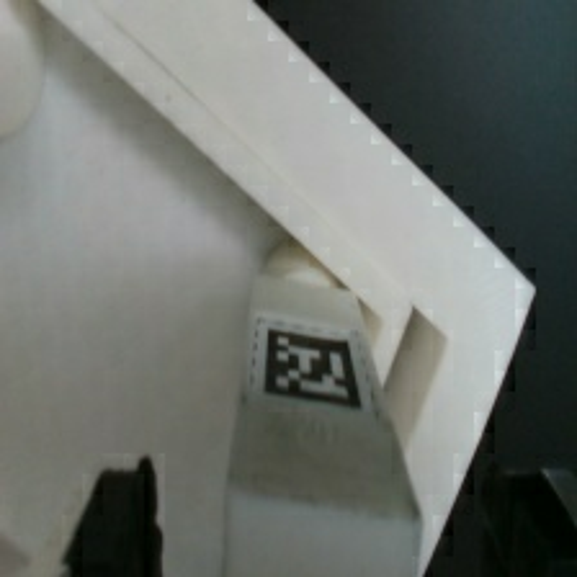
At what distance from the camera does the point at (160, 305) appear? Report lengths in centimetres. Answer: The camera is 15.4 cm from the point at (160, 305).
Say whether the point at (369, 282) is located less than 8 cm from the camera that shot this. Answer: No.
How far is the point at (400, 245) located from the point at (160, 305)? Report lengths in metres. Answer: Just about 0.089 m.
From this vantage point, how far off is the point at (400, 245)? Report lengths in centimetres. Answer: Somewhere near 12.3 cm.
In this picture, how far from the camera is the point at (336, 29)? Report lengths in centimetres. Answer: Roughly 14.0 cm from the viewpoint.
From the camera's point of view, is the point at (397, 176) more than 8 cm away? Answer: Yes.
